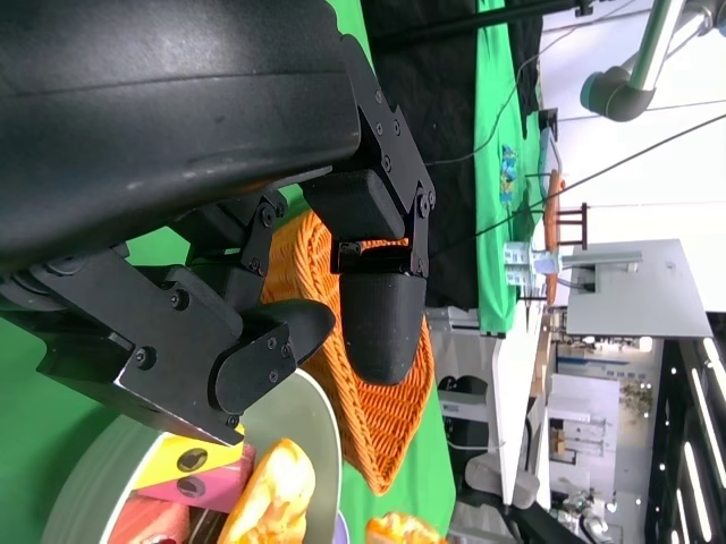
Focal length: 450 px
Question: Which is the more distant of the spot at pixel (672,231) and the spot at pixel (207,117)?
Answer: the spot at pixel (672,231)

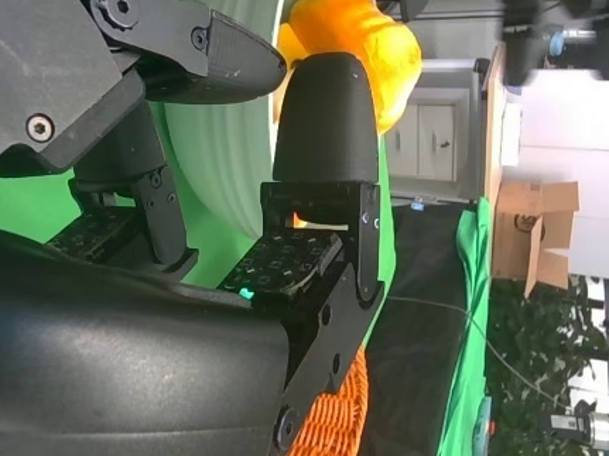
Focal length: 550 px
Question: Which is the more distant of the spot at pixel (513,263) and the spot at pixel (43,442)?
Answer: the spot at pixel (513,263)

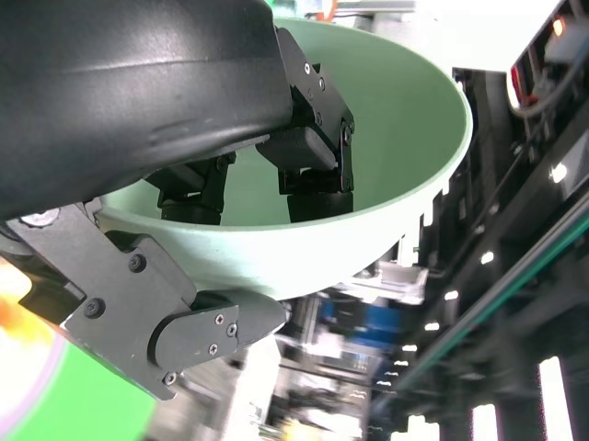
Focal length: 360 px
Question: Which is the more distant of the spot at pixel (1,332) and the spot at pixel (509,181)?
Answer: the spot at pixel (509,181)

